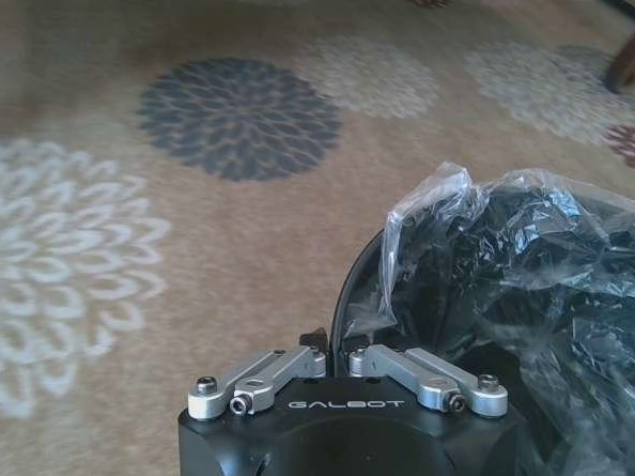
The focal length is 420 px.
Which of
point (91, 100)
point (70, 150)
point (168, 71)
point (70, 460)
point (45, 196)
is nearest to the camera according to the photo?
point (70, 460)

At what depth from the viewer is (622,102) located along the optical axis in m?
1.130

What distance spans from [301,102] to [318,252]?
1.230 feet

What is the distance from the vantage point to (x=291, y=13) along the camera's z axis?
42.83 inches

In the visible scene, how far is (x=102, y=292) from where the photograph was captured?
1.711ft

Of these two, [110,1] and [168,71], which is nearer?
[168,71]

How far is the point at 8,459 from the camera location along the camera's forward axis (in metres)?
0.398

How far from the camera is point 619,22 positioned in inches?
59.50

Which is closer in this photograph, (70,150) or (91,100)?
(70,150)

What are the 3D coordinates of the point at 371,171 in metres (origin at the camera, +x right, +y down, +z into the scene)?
(0.097, -0.119, 0.762)

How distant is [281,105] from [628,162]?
778 millimetres

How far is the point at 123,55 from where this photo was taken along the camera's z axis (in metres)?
0.839

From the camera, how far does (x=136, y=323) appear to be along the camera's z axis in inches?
19.91

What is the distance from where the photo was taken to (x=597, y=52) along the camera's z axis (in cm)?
130.5

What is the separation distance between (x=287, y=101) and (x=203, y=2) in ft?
1.385

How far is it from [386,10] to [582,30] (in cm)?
70.0

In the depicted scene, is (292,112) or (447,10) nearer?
(292,112)

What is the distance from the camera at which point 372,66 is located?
3.262 feet

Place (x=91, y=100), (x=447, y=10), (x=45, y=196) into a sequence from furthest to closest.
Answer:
(x=447, y=10)
(x=91, y=100)
(x=45, y=196)

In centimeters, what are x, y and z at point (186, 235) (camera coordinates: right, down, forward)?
(-18.7, -0.3, 59.9)

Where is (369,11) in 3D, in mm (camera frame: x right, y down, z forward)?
(144, -631, 1181)

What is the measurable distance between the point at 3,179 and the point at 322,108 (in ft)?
1.824

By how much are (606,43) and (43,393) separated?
1726mm
